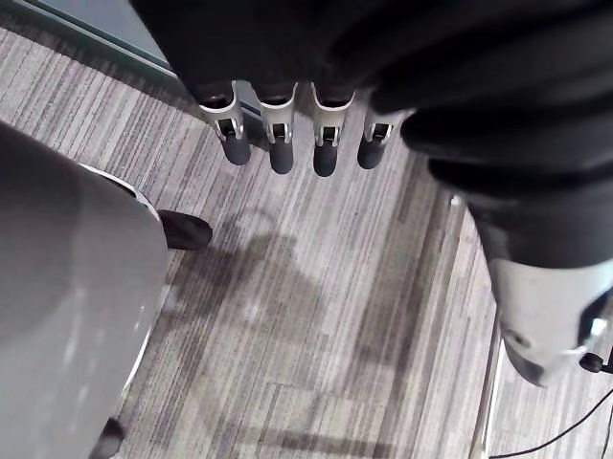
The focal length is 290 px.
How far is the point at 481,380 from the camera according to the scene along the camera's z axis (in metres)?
0.741

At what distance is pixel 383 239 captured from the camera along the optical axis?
673 mm

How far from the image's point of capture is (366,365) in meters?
0.641

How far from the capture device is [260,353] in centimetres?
57.1

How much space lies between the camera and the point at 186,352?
0.530 meters

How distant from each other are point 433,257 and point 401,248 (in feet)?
0.304

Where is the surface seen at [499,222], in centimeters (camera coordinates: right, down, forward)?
(4.8, -0.4, 7.6)

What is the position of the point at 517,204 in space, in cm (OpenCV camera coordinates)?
(4.7, -0.8, 6.8)

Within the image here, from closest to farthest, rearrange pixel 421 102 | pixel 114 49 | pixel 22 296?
pixel 421 102 < pixel 22 296 < pixel 114 49

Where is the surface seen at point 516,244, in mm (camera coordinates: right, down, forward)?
(54, 2, 78)

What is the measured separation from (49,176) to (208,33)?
0.447 ft

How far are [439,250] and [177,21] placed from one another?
742mm

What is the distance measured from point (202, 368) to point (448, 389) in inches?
22.44

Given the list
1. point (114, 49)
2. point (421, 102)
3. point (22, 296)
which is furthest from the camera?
point (114, 49)

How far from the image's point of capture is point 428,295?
0.704 m

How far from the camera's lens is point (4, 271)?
120mm

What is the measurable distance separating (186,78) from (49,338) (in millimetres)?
150

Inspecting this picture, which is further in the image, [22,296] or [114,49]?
[114,49]

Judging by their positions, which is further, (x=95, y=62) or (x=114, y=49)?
(x=95, y=62)

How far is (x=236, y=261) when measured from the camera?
56.6 cm

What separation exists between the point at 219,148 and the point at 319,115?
0.481m

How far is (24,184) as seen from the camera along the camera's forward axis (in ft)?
0.426

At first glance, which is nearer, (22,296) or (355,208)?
(22,296)
